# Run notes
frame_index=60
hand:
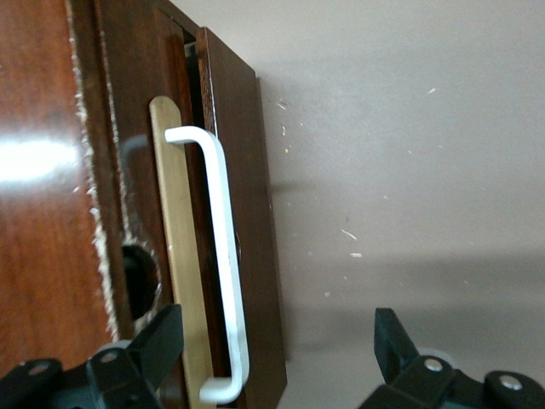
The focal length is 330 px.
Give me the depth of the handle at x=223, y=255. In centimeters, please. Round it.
Approx. 19 centimeters
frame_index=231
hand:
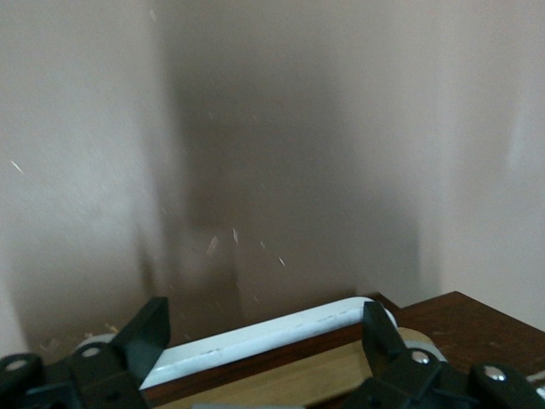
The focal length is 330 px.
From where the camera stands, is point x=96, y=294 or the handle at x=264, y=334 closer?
The handle at x=264, y=334
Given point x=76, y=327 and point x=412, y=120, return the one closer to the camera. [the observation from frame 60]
Point x=76, y=327
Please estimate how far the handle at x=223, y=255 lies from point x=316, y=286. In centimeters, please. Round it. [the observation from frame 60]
Approx. 17 centimeters
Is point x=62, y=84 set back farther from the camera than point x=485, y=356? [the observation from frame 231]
Yes
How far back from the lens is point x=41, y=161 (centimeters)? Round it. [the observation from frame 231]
Approx. 23 centimeters
